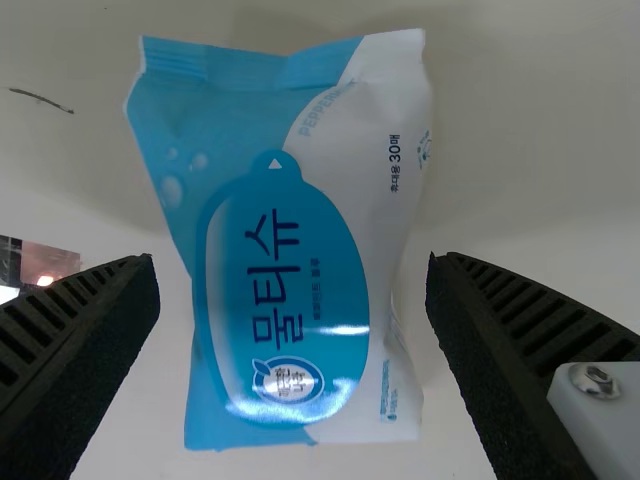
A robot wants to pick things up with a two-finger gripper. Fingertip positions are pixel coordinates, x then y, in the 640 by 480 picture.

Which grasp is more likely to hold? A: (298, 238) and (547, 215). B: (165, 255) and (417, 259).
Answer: B

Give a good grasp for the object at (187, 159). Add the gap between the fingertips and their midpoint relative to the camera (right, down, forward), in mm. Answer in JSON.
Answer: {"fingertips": [[166, 253], [423, 237]], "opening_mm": 88, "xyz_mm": [-9, 2, 134]}

